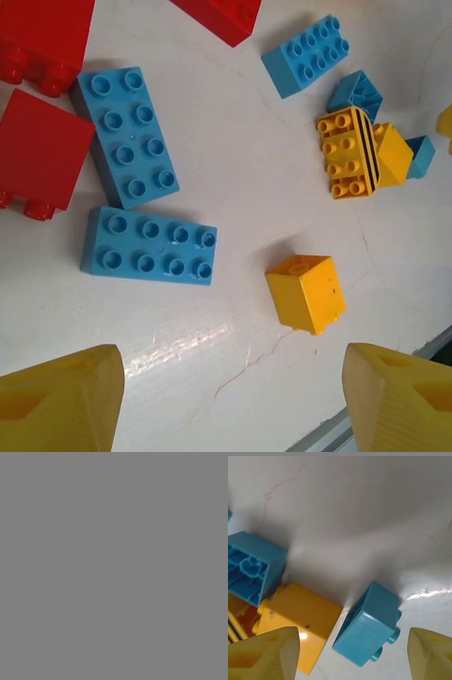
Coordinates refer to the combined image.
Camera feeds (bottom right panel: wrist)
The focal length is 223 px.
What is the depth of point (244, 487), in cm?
13.2
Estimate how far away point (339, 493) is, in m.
0.119
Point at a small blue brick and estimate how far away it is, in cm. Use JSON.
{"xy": [369, 622], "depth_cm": 10.5}
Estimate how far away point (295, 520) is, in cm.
13.1
